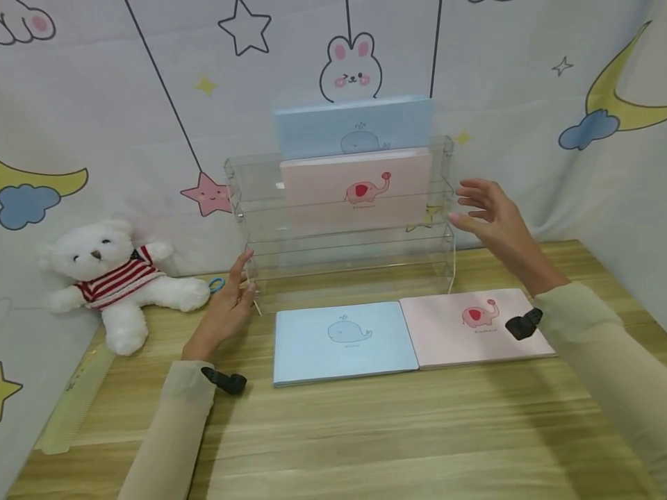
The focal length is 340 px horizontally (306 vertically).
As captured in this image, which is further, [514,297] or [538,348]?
[514,297]

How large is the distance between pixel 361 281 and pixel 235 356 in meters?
0.281

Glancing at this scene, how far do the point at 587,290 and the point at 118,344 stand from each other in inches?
26.54

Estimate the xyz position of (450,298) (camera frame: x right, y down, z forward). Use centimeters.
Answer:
(21.3, 9.7, 62.0)

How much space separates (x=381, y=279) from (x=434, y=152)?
28.4cm

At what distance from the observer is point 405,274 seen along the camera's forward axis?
0.691m

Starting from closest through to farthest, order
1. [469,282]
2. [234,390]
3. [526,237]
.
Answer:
[526,237], [234,390], [469,282]

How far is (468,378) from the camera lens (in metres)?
0.520

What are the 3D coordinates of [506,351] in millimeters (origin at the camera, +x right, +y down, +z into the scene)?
(275, 179, 542)

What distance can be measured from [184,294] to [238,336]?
0.133 metres

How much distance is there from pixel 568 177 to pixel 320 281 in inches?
20.12

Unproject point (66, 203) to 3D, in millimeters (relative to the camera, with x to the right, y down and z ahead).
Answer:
(-470, -92, 596)

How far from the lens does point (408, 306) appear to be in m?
0.615

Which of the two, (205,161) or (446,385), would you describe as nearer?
(446,385)

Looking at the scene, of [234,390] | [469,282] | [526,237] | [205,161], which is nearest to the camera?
[526,237]

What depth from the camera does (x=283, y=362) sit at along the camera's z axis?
1.776 feet

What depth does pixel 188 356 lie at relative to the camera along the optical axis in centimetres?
50.5

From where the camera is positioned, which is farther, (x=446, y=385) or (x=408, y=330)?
(x=408, y=330)

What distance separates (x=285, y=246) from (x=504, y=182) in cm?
43.6

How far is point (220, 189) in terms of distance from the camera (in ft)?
2.028

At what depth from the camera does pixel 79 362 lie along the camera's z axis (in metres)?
0.583

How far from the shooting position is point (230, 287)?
1.842 ft

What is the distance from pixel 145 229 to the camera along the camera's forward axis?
66.1cm
